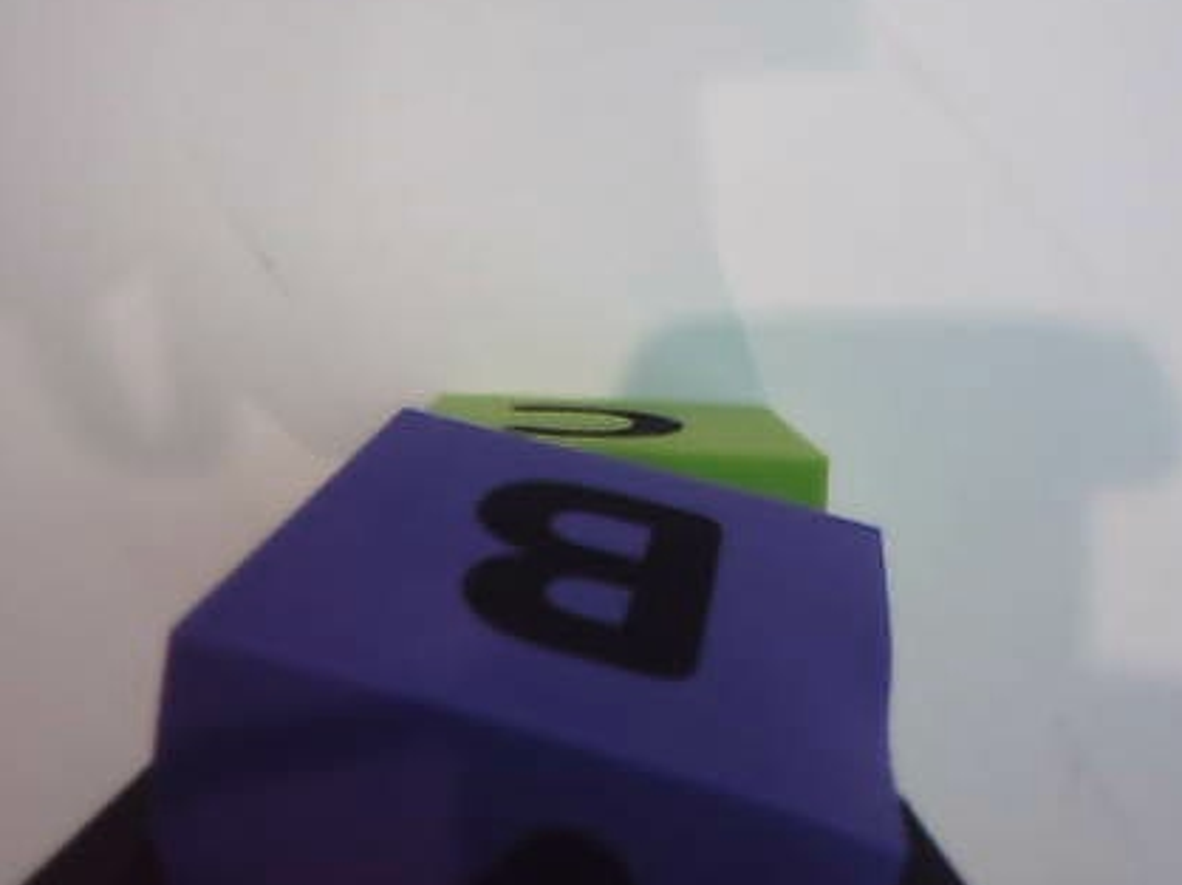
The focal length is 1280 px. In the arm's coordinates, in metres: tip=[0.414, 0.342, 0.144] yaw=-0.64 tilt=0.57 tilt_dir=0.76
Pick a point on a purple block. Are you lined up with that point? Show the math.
Purple block: pixel (535, 705)
Going straight down, the gripper lands at: (523, 793)
Error right in the image ≈ -0.001 m
Error up in the image ≈ 0.011 m
Image right, in the arm's axes = (cos(yaw), sin(yaw)) = (cos(-0.64), sin(-0.64)) = (0.802, -0.597)
Image up, in the arm's axes = (-sin(yaw), cos(yaw)) = (0.597, 0.802)
Move = error right × image right + error up × image up = -0.001 × (0.802, -0.597) + 0.011 × (0.597, 0.802) = (0.006, 0.009) m
New position = tip + move = (0.414, 0.342) + (0.006, 0.009) = (0.420, 0.351) m
Length of the move = √(0.006² + 0.009²) = 0.011 m
Lined up (within 0.02 m)? 0.011 < 0.02, so yes
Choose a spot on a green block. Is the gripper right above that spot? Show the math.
Green block: pixel (730, 445)
Going straight down, the gripper lands at: (523, 793)
Error right in the image ≈ 0.024 m
Error up in the image ≈ 0.019 m
Image right, in the arm's axes = (cos(yaw), sin(yaw)) = (cos(-0.64), sin(-0.64)) = (0.802, -0.597)
Image up, in the arm's axes = (-sin(yaw), cos(yaw)) = (0.597, 0.802)
Move = error right × image right + error up × image up = 0.024 × (0.802, -0.597) + 0.019 × (0.597, 0.802) = (0.031, 0.001) m
New position = tip + move = (0.414, 0.342) + (0.031, 0.001) = (0.445, 0.343) m
Length of the move = √(0.031² + 0.001²) = 0.031 m
Lined up (within 0.02 m)? 0.031 ≥ 0.02, so no
